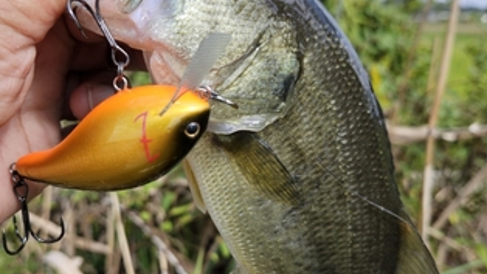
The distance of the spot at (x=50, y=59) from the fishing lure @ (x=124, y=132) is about twelve centimetres.
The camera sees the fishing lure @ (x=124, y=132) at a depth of twenty-five centimetres.
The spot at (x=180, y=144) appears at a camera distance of twenty-five centimetres.
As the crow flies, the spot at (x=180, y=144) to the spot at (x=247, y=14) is six centimetres.
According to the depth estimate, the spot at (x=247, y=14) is twenty-nine centimetres from the camera.
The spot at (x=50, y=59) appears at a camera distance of thirty-six centimetres.
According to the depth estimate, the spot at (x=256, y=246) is thirty-one centimetres from the camera.
